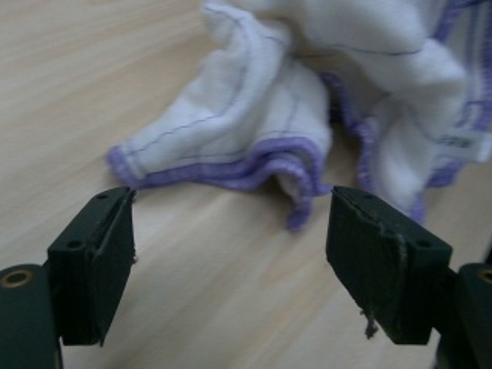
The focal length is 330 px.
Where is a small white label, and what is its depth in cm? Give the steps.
Position in the image: (468, 145)
Edge pixels: (466, 159), (470, 131)
Size in the image = sqrt((470 - 466)**2 + (159 - 131)**2) = 28 px
Real size ~ 1.0 cm
Depth = focal length * real size / size in the image = 330 * 1.0 / 28 = 11.8 cm
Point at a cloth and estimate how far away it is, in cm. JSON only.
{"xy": [397, 57], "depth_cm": 11.6}
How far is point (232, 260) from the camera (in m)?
0.13
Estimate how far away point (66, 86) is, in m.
0.15
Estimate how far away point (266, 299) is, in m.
0.12
